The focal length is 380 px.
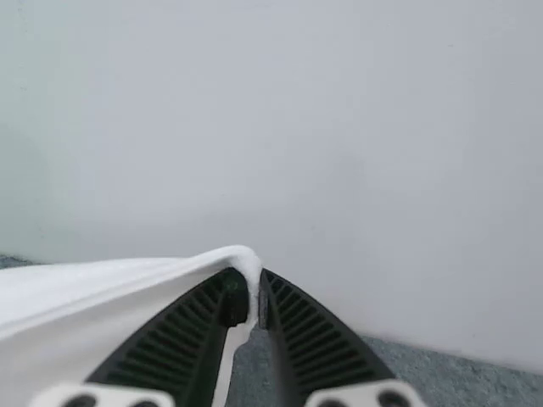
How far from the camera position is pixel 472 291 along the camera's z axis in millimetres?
384

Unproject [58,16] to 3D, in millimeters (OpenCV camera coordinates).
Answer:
(-144, -122, 249)

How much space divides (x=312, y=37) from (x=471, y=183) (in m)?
0.171

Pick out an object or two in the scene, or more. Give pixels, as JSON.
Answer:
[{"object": "white shirt", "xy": [103, 297]}]

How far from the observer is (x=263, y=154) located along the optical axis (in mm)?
303

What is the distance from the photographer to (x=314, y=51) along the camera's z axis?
0.257 metres

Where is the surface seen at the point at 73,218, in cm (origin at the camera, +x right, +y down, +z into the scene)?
(-18.5, 1.3, 34.4)

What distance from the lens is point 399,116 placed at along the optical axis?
0.918ft

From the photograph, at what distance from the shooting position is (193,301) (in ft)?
0.345

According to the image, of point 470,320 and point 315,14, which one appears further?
point 470,320

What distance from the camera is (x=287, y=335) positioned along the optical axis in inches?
3.74

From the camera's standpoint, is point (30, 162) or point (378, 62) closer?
point (378, 62)

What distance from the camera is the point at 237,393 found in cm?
32.9

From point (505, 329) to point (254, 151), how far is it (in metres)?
0.339

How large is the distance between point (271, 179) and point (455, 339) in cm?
29.1

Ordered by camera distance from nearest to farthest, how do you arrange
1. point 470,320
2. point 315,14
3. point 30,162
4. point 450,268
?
point 315,14 → point 30,162 → point 450,268 → point 470,320

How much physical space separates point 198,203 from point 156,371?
0.254m

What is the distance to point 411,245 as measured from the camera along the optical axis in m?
0.351
